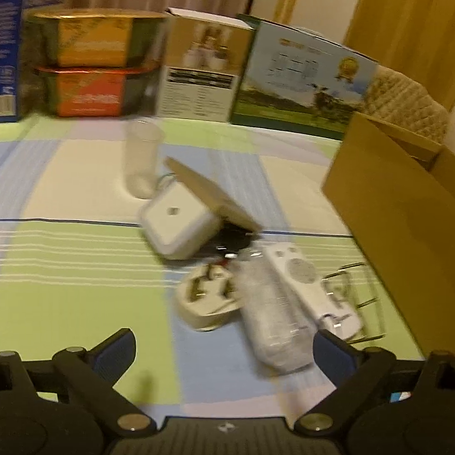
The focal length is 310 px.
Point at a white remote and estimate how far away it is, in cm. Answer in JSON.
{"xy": [299, 274], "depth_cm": 28.2}
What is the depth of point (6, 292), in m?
0.205
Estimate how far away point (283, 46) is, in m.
0.431
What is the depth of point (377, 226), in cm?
32.7
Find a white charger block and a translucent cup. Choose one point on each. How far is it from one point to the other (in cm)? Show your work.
White charger block: at (175, 221), depth ≈ 26.5 cm
Translucent cup: at (143, 136), depth ≈ 28.5 cm
Offset across the image ≈ 9.6 cm
Depth offset = 28.5 − 26.5 = 2.0 cm
Total distance = √(offset across the image² + depth offset²) = √(9.6² + 2.0²) = 9.8 cm
